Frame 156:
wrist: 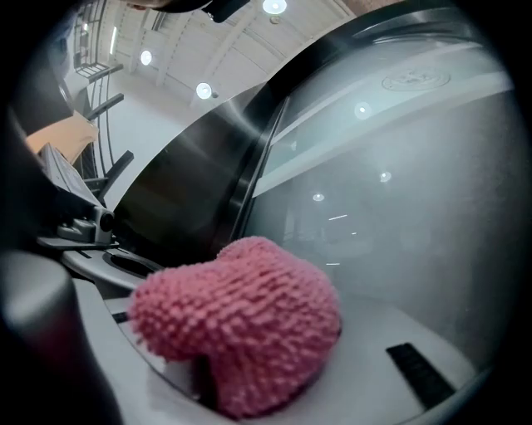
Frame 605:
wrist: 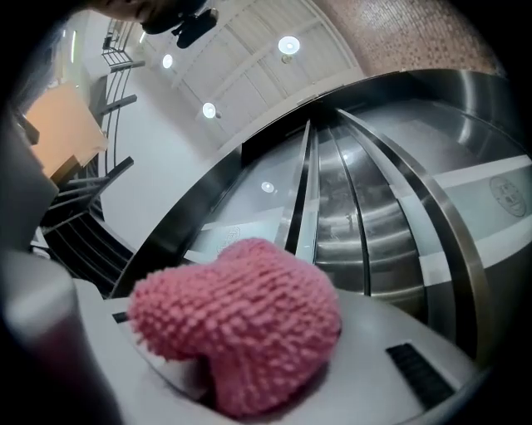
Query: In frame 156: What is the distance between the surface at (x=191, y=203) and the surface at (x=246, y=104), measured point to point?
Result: Close to 21.5 inches.
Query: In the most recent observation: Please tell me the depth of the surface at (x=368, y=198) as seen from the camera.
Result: 9.0 inches, roughly.
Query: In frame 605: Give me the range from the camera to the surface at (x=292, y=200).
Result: Roughly 9.8 inches.
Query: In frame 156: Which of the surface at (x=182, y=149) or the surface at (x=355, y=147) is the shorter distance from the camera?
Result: The surface at (x=355, y=147) is in front.
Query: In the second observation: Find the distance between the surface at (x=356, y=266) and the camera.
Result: I'd estimate 6.4 inches.
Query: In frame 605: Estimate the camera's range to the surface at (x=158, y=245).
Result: 23.6 inches or so.
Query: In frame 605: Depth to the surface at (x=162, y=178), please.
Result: Approximately 119.0 inches.
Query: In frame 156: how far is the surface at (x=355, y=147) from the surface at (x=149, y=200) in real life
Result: Just about 13.5 inches.
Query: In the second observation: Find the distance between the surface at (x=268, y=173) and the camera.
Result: Depth: 29.2 inches.
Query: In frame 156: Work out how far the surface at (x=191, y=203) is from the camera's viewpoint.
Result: It's 10.0 inches away.
